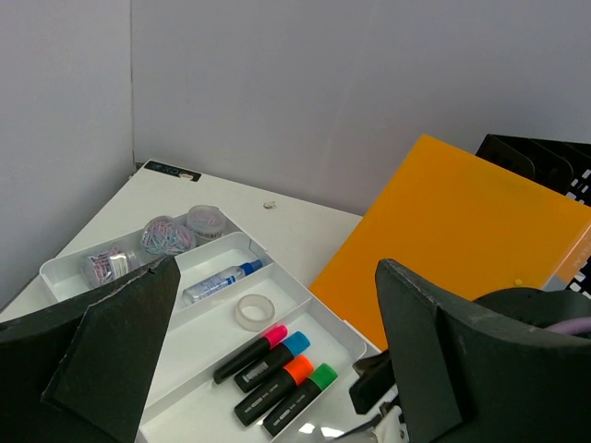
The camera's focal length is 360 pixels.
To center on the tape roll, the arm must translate left.
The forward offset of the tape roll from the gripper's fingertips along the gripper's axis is 13.0 cm.
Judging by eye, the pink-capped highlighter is 44.8 cm from the camera.
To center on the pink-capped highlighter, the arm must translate left.
